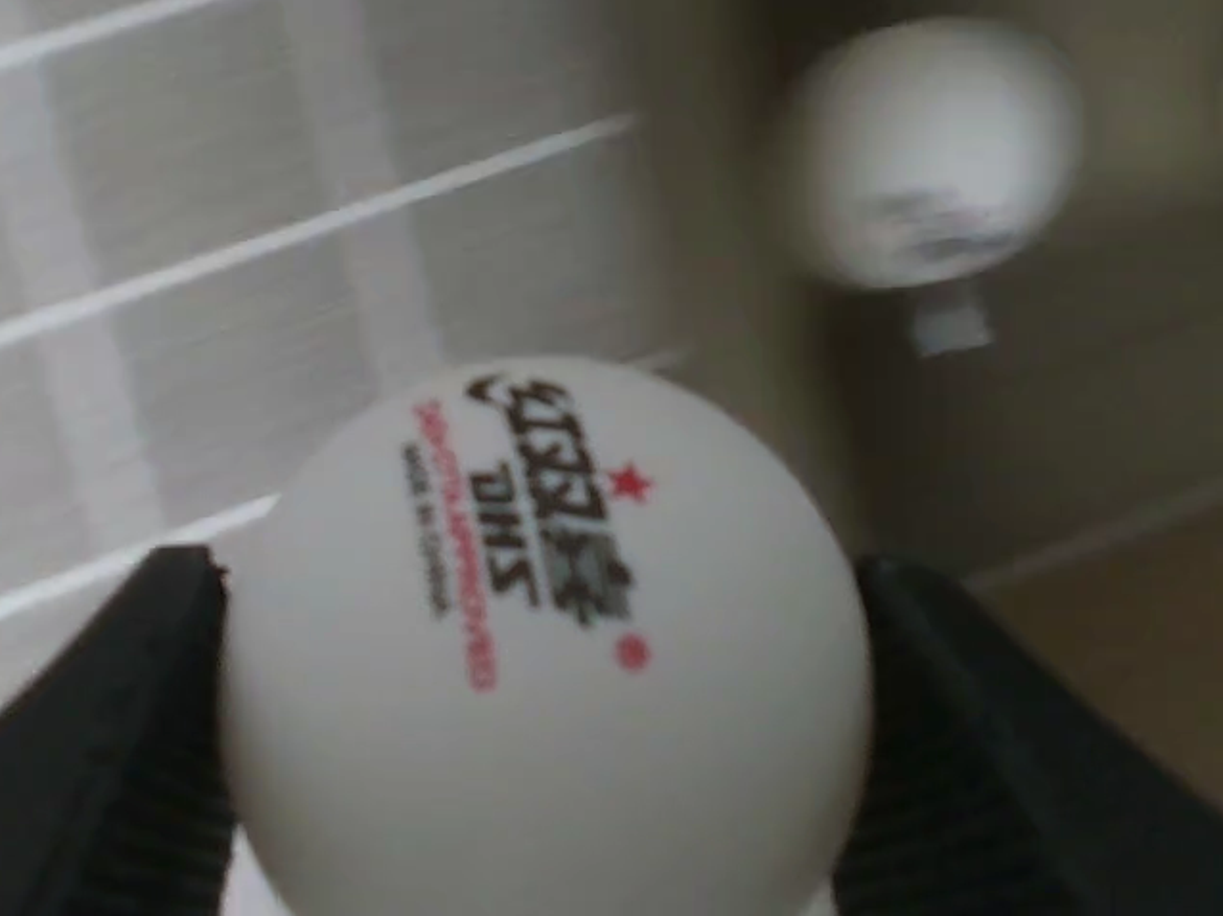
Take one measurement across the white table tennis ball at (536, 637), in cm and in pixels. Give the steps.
True size ≈ 3.7 cm
Edges: (227, 637), (865, 637)
Size in the image = 865 − 227 = 638 px
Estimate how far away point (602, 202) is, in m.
0.276
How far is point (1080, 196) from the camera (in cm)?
28.1
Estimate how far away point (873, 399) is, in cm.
27.7
